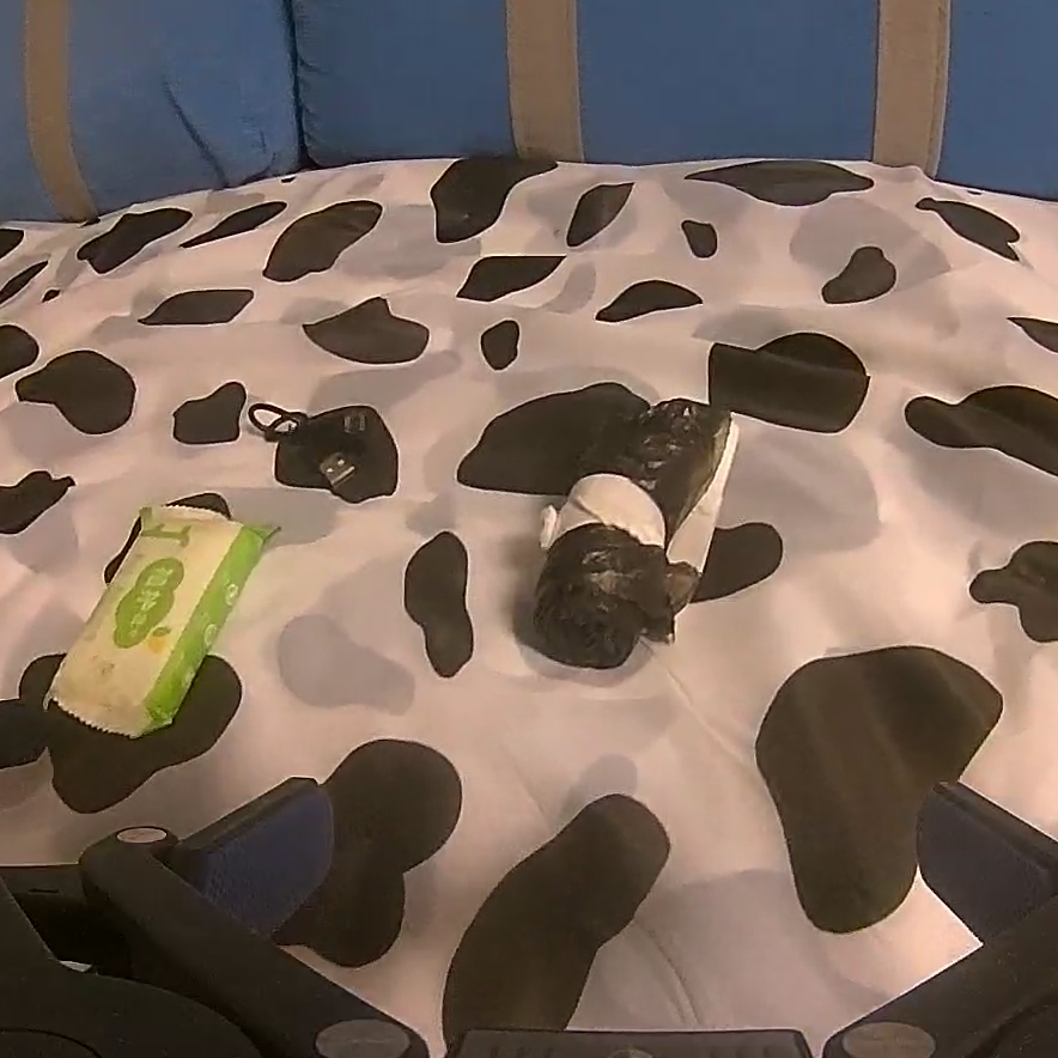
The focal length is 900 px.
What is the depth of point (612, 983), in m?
0.218
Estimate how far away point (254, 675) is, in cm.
29.4
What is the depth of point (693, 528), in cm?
32.0
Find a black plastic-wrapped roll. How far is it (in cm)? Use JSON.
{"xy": [625, 548], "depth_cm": 28.1}
